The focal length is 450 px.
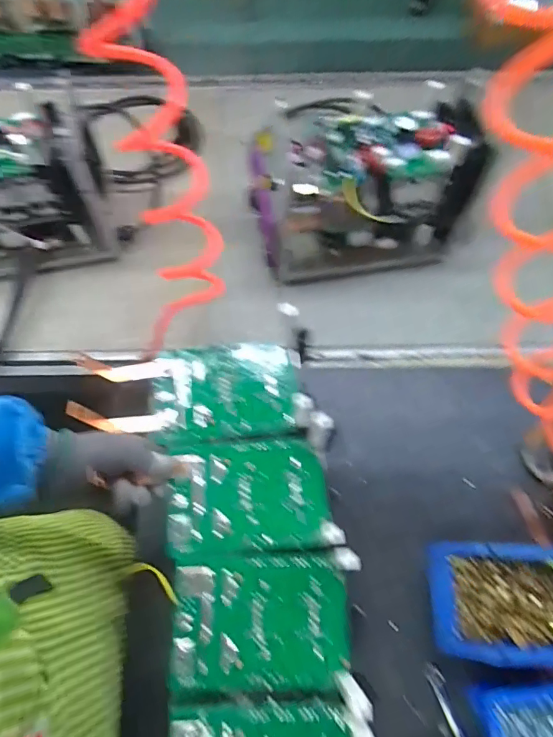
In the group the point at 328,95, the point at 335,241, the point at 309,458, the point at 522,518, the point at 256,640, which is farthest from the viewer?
the point at 328,95

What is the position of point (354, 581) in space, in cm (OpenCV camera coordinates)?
(9.6, 26.4, 56.2)

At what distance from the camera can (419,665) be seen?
1.717 ft

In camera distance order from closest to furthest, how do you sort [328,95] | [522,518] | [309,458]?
[309,458], [522,518], [328,95]

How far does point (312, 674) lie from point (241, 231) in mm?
649

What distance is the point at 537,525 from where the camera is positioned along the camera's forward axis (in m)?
0.58

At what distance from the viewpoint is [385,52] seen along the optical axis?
101.7 cm

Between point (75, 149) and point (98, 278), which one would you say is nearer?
point (75, 149)

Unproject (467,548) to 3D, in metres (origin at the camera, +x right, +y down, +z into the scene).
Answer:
(0.221, 0.209, 0.524)

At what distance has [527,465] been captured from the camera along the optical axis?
613 mm

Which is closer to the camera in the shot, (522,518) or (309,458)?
(309,458)

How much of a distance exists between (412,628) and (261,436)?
11.54 inches

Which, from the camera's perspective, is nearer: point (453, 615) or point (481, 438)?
point (453, 615)

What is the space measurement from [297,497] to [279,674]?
0.520 feet

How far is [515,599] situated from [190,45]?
112.6 cm

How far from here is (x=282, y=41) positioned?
3.226 ft

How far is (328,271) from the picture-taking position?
74.2cm

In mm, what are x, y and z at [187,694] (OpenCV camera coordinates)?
(-80, 293, 407)

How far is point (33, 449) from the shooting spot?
1.343ft

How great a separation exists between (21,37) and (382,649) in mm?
1270

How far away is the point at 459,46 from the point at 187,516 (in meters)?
1.15

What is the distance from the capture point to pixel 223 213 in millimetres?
807

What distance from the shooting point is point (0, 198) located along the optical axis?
2.124 feet
